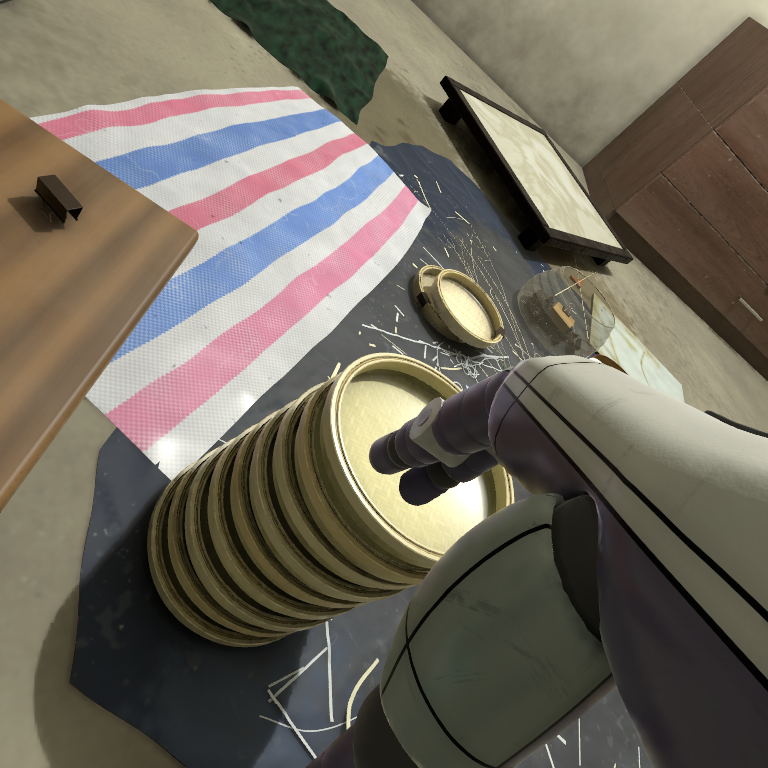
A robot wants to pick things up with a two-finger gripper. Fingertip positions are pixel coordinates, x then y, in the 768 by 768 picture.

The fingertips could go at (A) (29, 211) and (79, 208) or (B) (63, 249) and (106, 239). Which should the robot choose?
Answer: A

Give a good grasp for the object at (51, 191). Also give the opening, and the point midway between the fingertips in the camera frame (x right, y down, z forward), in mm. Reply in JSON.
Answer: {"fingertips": [[14, 186], [91, 230]], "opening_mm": 57, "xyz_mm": [-249, -132, 419]}

